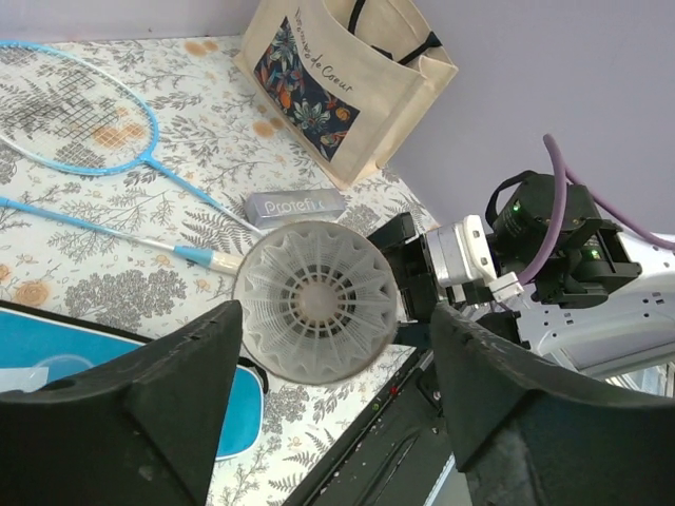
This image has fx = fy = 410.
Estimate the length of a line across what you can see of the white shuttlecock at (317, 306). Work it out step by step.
True span ≈ 6.5 cm
Opposite edges: (301, 222), (333, 382)
Span in the image = √((333 − 301)² + (382 − 222)²) = 163 px
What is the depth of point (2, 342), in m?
0.385
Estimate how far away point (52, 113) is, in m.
0.542
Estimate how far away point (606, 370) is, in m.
0.840
